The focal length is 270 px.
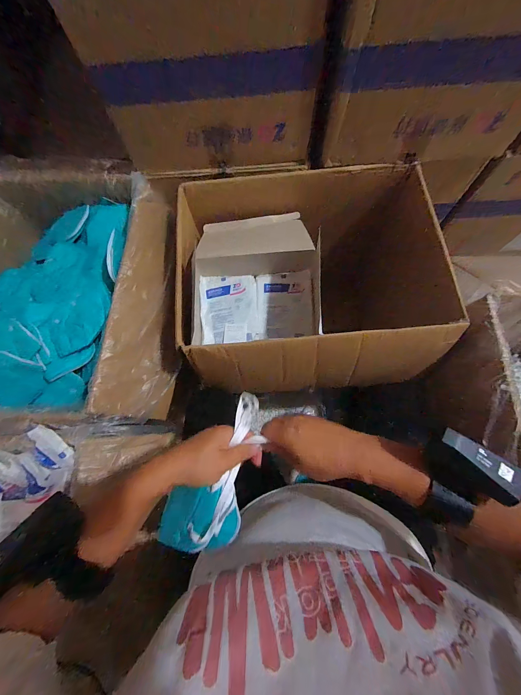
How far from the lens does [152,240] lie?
64.6cm

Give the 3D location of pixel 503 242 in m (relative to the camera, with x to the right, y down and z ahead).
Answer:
(0.849, -0.366, 0.934)

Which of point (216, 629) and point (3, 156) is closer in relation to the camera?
point (216, 629)

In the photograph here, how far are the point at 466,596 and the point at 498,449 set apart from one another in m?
0.384

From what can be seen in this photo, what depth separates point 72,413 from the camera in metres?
0.479

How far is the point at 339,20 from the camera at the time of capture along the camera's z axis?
1.357 feet

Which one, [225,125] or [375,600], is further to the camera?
[225,125]

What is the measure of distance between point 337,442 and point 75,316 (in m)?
0.557

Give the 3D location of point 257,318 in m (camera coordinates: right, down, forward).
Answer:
(-0.008, -0.067, 0.625)

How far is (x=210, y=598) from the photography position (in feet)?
0.734

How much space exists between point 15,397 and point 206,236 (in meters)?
0.526

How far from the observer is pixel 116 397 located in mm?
516

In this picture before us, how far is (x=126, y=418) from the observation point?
527 millimetres

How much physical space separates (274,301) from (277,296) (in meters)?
0.016

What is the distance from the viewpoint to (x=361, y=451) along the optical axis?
0.275 meters

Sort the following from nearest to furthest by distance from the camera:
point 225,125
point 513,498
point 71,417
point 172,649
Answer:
point 172,649
point 513,498
point 71,417
point 225,125

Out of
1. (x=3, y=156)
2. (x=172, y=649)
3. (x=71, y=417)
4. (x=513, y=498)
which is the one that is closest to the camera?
(x=172, y=649)

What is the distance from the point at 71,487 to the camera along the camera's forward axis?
43.4cm

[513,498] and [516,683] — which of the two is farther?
[513,498]

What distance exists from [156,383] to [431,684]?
0.552m

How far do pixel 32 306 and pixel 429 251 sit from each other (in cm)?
85.9

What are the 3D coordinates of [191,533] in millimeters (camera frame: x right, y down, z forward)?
(-76, 205, 295)

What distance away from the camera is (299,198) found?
0.700 metres
